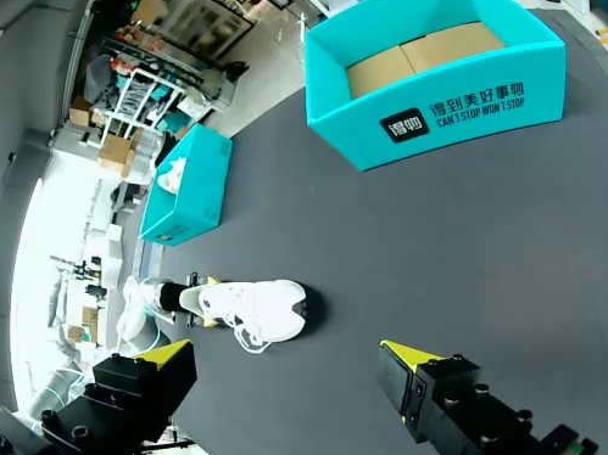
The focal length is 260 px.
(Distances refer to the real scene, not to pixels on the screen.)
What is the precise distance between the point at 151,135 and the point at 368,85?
3051 mm

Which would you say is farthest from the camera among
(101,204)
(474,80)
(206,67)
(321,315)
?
(101,204)

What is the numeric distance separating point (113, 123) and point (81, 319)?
3.446 m

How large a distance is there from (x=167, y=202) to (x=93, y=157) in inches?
181.10

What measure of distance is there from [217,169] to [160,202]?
358mm

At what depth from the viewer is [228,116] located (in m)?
2.948

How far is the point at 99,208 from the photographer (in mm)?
3512

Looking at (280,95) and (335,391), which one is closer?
(335,391)

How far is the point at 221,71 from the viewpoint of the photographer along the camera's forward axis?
3075 mm

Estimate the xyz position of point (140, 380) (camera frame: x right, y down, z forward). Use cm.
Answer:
(-4.7, 4.4, 5.3)

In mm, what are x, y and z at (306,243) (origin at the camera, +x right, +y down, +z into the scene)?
(4, 29, 454)

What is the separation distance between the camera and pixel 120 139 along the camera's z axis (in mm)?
2234

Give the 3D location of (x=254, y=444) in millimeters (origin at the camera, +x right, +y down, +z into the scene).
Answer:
(-97, 448, 381)

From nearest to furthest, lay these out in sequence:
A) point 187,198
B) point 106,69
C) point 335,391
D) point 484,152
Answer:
1. point 484,152
2. point 335,391
3. point 187,198
4. point 106,69

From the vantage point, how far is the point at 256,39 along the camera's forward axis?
3446 millimetres

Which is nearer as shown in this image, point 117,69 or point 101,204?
point 117,69

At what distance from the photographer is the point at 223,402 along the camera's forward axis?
47.7 cm

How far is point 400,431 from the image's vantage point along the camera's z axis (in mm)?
243

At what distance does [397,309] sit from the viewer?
31.3 cm

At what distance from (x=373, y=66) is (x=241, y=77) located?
3.391m

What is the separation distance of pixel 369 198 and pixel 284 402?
379 millimetres

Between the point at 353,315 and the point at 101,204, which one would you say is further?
the point at 101,204

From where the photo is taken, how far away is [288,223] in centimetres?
50.0
